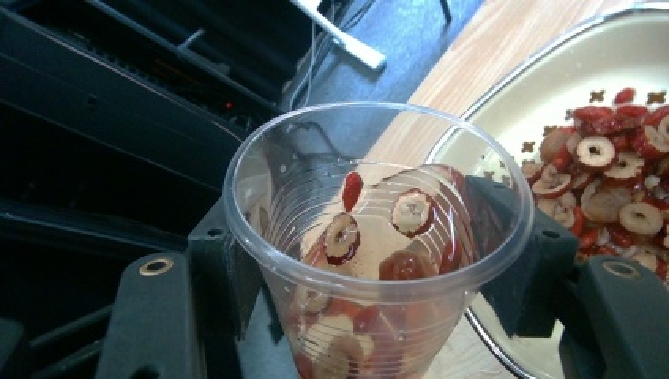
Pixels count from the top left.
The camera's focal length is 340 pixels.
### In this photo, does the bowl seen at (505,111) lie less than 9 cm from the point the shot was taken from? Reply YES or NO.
NO

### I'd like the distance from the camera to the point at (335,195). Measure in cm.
14.2 cm or so.

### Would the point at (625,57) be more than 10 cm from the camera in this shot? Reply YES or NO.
YES

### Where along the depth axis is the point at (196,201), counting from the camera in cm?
The depth is 118.4 cm.

